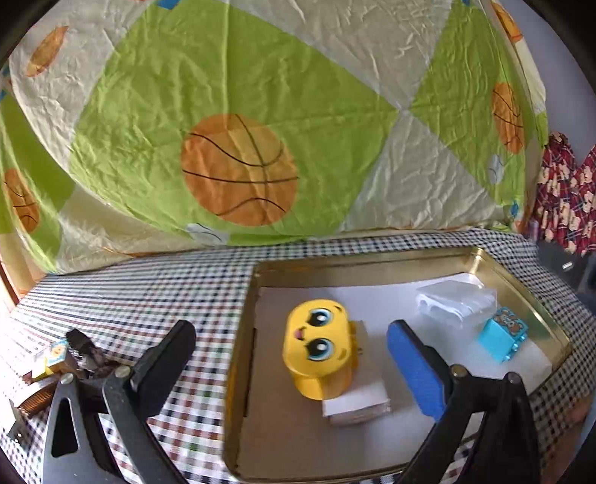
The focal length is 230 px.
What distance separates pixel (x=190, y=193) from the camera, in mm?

285mm.

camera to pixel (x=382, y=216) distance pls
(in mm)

348mm.

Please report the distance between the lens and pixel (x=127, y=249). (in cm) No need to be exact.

33cm.

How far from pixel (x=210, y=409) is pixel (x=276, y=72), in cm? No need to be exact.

36cm.

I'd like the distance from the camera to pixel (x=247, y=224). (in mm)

320mm.

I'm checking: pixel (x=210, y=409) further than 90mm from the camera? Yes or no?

Yes.

